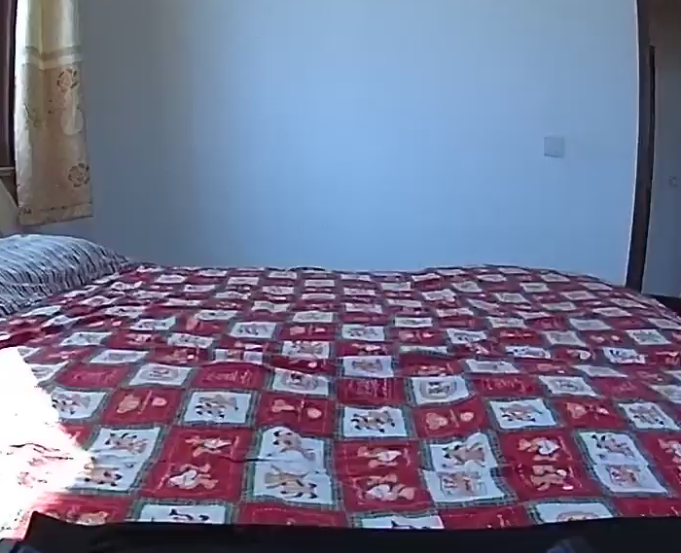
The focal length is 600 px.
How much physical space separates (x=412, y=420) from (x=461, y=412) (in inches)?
2.70

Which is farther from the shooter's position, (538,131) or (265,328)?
(538,131)

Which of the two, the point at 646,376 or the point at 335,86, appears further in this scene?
the point at 335,86

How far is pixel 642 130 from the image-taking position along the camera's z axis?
8.229 ft

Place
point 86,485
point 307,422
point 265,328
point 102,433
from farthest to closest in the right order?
point 265,328 > point 307,422 > point 102,433 > point 86,485

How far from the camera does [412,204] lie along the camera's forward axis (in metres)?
2.54

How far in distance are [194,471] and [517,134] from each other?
2310 mm

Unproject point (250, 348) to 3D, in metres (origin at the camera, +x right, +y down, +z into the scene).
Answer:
(-0.146, 0.116, 0.955)

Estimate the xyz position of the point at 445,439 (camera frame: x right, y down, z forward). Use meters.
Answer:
(0.124, 0.188, 0.671)

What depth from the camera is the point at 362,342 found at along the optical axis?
1.00m

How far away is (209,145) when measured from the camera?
2.44 metres

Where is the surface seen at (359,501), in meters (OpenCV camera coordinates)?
(0.020, 0.209, 0.531)

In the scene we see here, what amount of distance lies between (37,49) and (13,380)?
1473 mm

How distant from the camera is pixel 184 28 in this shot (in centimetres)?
233.4

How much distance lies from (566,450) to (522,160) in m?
2.10

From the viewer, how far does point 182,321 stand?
1076 mm

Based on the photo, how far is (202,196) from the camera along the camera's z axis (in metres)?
2.48

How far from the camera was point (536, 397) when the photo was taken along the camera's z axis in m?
0.77

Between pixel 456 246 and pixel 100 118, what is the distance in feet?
5.38

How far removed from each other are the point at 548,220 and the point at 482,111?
56.3cm

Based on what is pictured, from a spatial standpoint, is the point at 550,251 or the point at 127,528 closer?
the point at 127,528

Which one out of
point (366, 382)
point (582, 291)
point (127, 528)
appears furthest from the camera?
point (582, 291)

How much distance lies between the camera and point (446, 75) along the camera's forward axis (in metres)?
2.44
